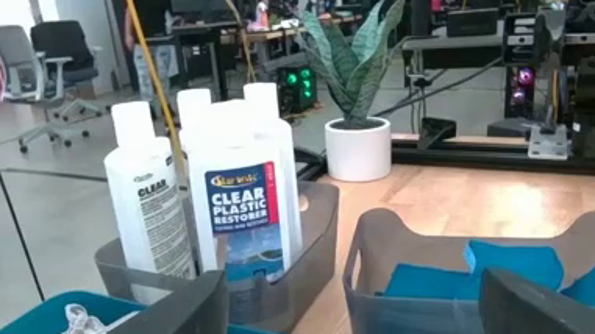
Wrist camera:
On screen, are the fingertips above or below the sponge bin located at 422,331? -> above
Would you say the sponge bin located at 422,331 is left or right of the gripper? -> right
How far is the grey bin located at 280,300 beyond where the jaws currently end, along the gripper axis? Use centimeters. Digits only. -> 23.3
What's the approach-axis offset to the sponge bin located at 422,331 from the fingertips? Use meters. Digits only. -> 0.175
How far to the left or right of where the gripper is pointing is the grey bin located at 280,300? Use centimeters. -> left: 2.9
